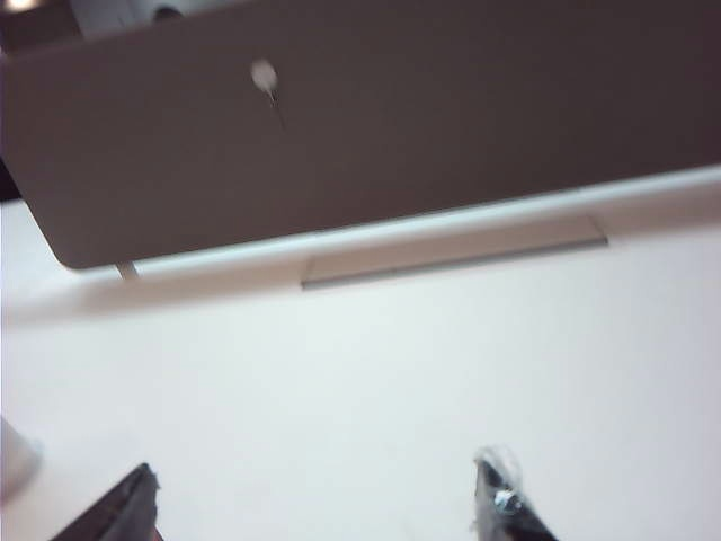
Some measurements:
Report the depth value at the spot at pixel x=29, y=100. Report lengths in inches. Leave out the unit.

27.2

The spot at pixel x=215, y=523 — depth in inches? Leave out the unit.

14.2

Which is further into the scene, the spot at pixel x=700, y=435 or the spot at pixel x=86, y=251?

spot at pixel x=86, y=251

